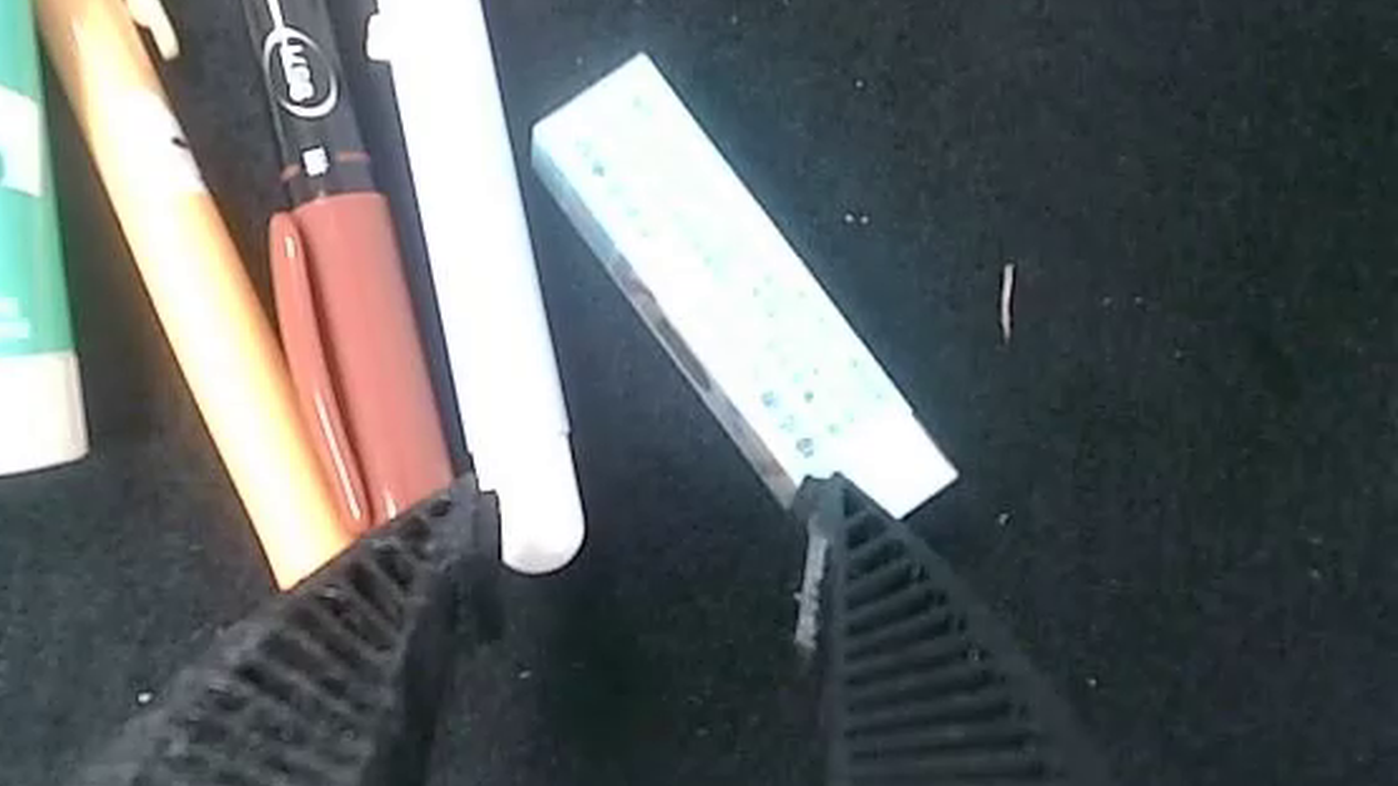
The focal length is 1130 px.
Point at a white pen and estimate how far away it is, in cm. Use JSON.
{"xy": [447, 149], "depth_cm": 14.2}
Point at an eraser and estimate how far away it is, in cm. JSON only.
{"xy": [741, 288], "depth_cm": 14.3}
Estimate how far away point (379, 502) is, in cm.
14.0
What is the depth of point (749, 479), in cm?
15.3
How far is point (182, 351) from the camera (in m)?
0.142
